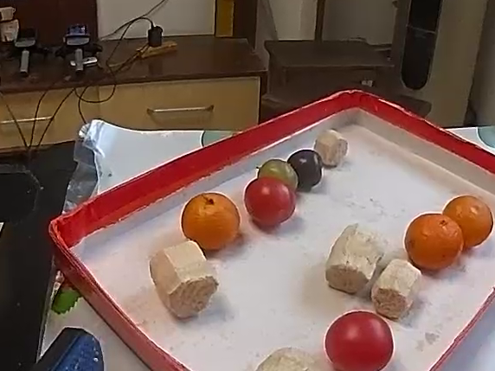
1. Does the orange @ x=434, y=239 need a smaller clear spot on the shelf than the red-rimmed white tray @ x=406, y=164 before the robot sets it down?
yes
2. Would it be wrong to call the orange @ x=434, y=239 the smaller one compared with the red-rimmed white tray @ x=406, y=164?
no
